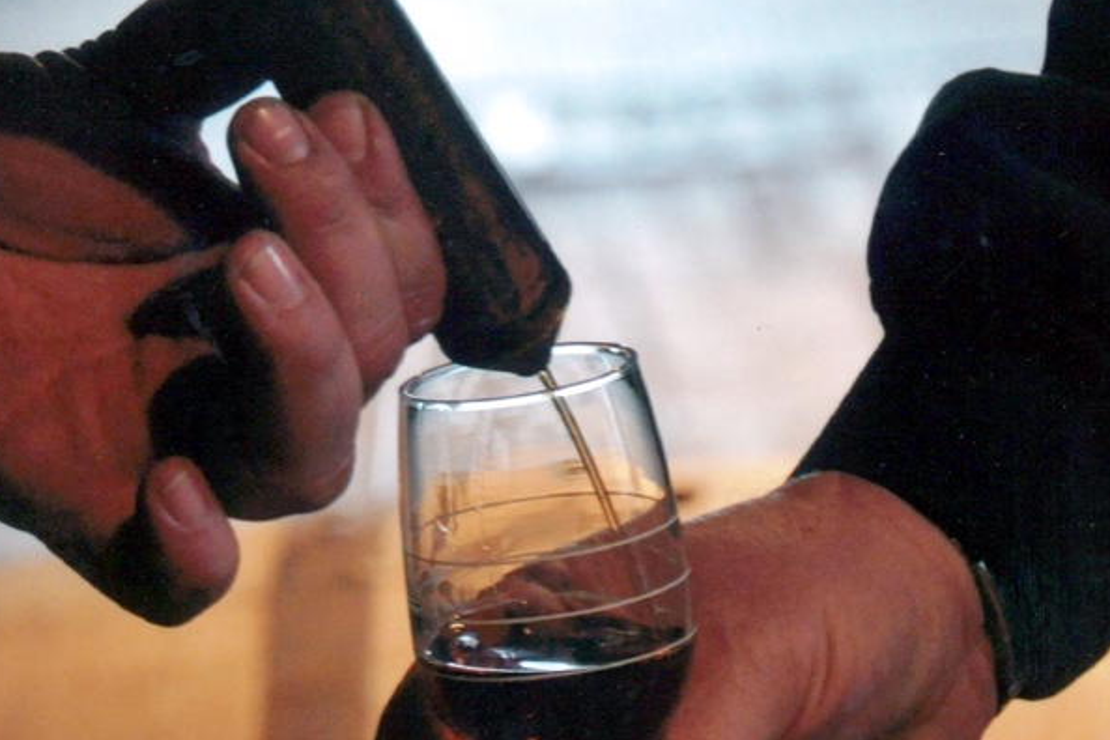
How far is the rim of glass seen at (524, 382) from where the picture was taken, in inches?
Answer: Roughly 22.3 inches.
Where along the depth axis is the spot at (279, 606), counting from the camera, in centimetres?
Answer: It's 81.9 centimetres away.
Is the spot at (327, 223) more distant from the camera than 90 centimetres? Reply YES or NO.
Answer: NO
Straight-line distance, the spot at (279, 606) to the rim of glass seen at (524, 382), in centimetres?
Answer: About 26.9 centimetres.
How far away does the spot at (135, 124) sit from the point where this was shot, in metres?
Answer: I'd say 0.605 metres.
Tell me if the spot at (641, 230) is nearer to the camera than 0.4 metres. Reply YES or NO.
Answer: NO
